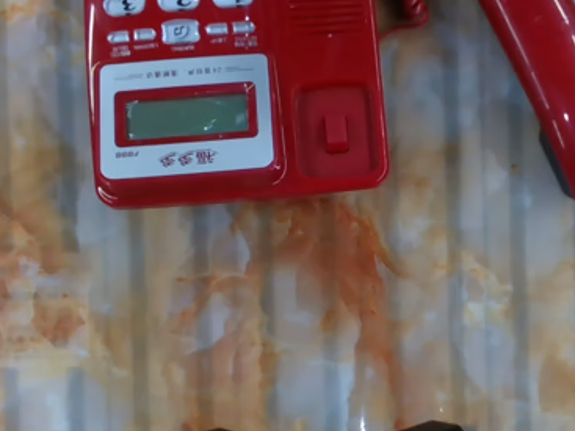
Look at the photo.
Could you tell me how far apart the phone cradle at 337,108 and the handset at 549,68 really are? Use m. 0.124 m
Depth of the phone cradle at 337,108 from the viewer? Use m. 0.398 m
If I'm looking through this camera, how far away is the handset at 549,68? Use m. 0.401 m
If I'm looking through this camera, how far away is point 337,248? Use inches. 17.3 in
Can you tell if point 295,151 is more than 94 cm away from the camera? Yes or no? no
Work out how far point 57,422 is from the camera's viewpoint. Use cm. 44.4 cm
